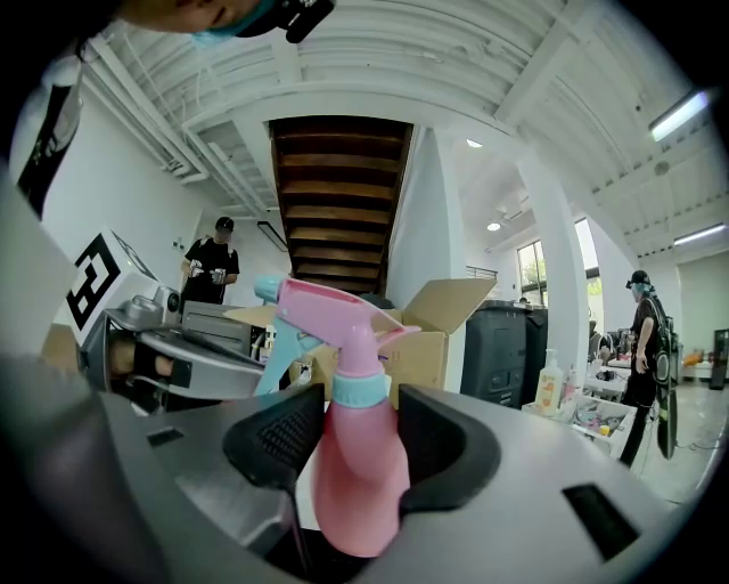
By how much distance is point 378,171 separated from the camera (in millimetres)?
1368

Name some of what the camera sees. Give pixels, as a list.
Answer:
- spray bottle (358, 456)

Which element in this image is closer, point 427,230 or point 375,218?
point 427,230

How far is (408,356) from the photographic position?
1.646ft

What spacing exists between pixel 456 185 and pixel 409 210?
2.427 ft

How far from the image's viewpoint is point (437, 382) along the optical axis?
51.5 cm

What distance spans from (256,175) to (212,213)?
0.86 metres

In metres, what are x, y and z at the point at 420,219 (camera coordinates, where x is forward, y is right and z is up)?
(1.262, 0.442, 0.605)

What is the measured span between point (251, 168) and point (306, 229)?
42.22 inches

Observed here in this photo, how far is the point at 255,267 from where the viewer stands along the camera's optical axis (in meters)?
2.52

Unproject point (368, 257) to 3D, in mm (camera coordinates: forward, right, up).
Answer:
(2107, 42, 481)

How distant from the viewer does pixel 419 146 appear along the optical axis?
1270mm

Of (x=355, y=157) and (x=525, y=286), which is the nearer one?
(x=355, y=157)

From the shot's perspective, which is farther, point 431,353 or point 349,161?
point 349,161

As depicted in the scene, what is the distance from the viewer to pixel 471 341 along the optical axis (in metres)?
0.92

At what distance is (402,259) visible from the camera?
1751 millimetres

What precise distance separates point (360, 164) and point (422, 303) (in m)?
1.34

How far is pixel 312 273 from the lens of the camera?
88.94 inches
